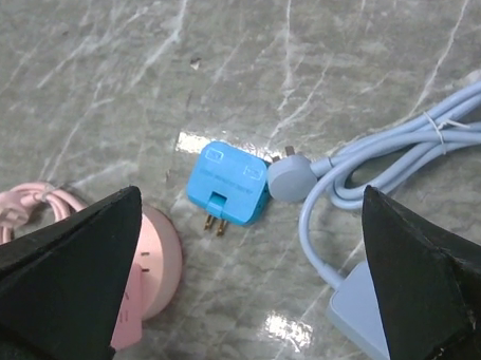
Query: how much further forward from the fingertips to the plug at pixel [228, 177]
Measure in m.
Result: About 0.113m.
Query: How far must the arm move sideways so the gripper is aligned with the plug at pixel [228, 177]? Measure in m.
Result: Left by 0.023m.
